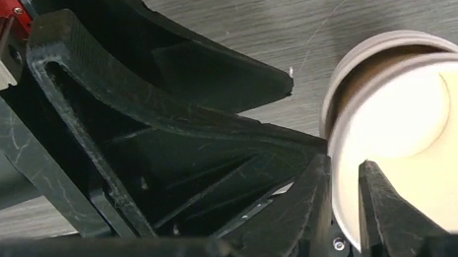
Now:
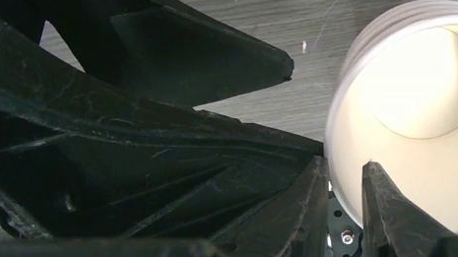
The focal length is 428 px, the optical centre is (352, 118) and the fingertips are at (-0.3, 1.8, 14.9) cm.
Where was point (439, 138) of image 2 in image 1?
[420, 154]
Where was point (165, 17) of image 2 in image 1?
[194, 49]
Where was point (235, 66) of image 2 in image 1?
[246, 86]
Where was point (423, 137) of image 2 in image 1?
[405, 156]
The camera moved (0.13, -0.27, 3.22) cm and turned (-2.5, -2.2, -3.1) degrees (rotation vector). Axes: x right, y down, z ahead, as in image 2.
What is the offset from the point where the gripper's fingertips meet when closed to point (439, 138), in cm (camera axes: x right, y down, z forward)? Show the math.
In image 1: (420, 154)
Lens distortion: small
Without the rotation = (420, 154) rotated by (2.5, 2.2, 3.1) degrees = (435, 140)
Shift in x = 435 − 439 = -4 px, too small to triangulate
Estimated depth ≈ 22.1 cm
Right of the camera = (x − centre x) × depth / focal length = (439 − 352) × 22.1 / 428 = 4.5 cm
Down from the camera = (y − centre y) × depth / focal length = (138 − 118) × 22.1 / 428 = 1.0 cm
From the fingertips = (right, down, depth) − fingertips = (4.5, 1.0, 22.1) − (-0.3, 1.8, 14.9) = (4.8, -0.8, 7.2) cm
Would the fingertips close on that exact spot? no
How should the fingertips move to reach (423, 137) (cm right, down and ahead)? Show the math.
In image 1: (405, 156)
Lens distortion: small
Without the rotation = (405, 156) rotated by (2.5, 2.2, 3.1) degrees = (420, 141)
Shift in y = 141 − 137 = 4 px, too small to triangulate
Estimated depth ≈ 22.4 cm
Right of the camera = (x − centre x) × depth / focal length = (423 − 352) × 22.4 / 428 = 3.7 cm
Down from the camera = (y − centre y) × depth / focal length = (137 − 118) × 22.4 / 428 = 1.0 cm
From the fingertips = (right, down, depth) − fingertips = (3.7, 1.0, 22.4) − (-0.3, 1.8, 14.9) = (4.0, -0.8, 7.5) cm
Would the fingertips close on that exact spot? no
